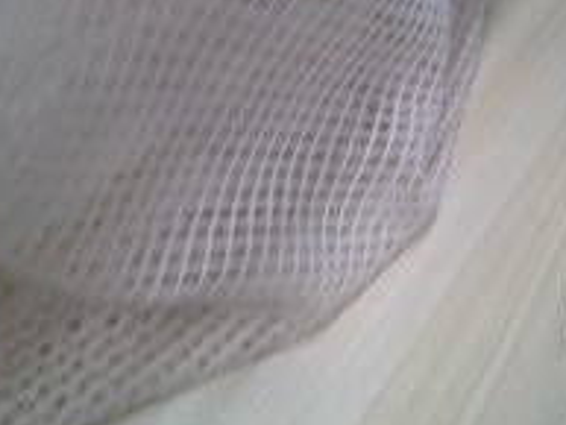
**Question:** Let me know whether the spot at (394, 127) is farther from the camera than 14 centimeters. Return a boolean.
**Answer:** True

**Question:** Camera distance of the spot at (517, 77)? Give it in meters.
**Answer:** The camera is 0.261 meters from the spot at (517, 77).

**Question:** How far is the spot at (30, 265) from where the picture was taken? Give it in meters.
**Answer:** Looks like 0.187 meters.

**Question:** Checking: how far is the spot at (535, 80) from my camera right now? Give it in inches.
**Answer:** About 10.3 inches from the camera.

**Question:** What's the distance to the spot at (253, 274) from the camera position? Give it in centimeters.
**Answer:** I'd say 19.9 centimeters.

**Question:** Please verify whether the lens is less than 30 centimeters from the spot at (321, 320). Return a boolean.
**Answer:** True

